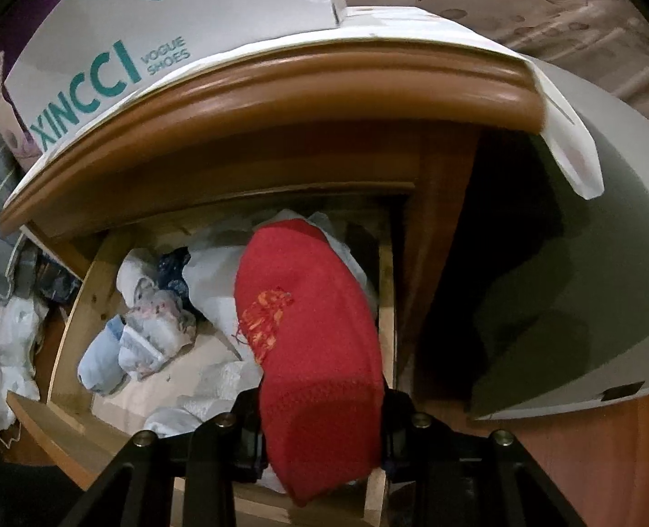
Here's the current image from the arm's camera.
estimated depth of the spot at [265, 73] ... 8.0 cm.
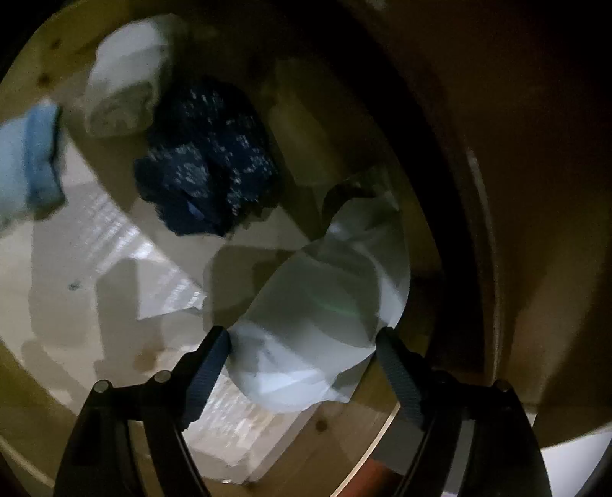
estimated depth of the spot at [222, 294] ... 13.2 cm.
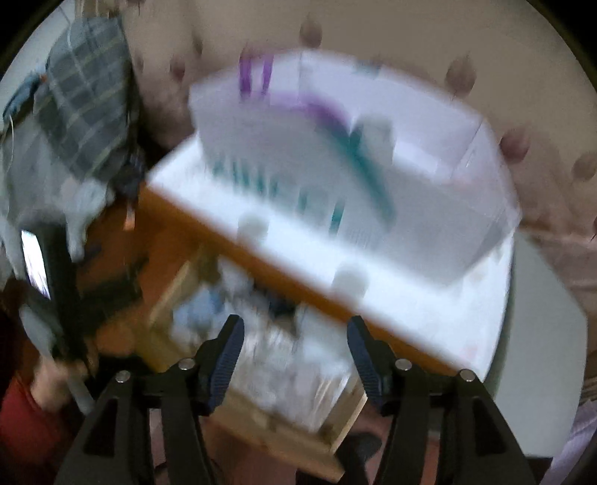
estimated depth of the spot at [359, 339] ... 10.2 cm.
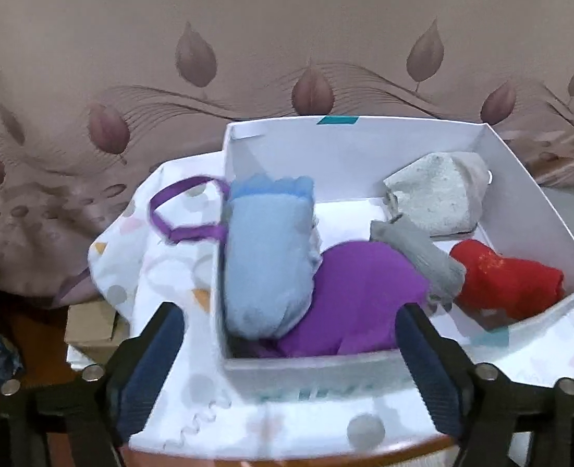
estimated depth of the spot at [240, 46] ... 33.6 cm.
